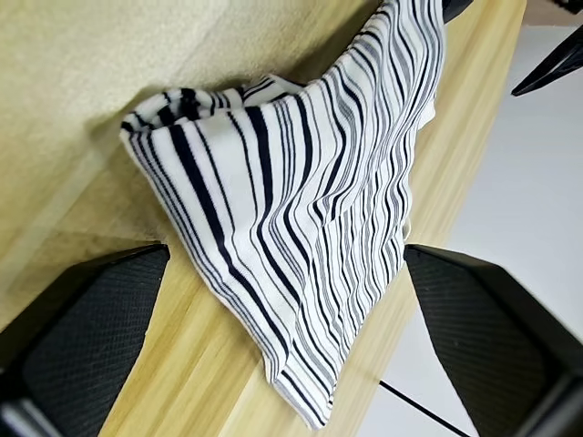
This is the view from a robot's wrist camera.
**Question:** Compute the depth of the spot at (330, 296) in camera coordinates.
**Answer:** 21.6 cm

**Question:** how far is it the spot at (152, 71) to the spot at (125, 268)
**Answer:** 5.4 cm

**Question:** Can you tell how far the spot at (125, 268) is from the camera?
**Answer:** 7.1 cm

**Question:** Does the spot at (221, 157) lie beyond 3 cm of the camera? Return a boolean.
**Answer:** true

